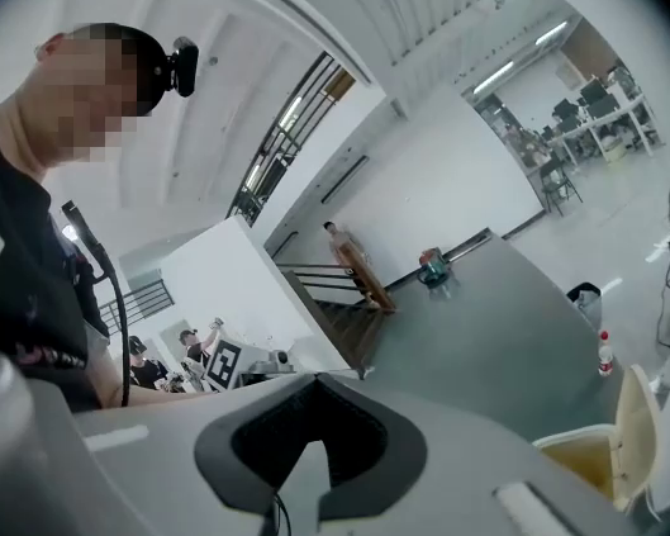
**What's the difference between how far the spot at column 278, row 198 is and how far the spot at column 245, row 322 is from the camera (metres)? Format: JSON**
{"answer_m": 1.23}

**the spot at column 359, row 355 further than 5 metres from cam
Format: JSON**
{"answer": false}

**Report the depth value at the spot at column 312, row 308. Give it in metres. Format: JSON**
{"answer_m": 1.90}

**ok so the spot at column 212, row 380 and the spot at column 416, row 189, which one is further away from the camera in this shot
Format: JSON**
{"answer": "spot at column 416, row 189"}

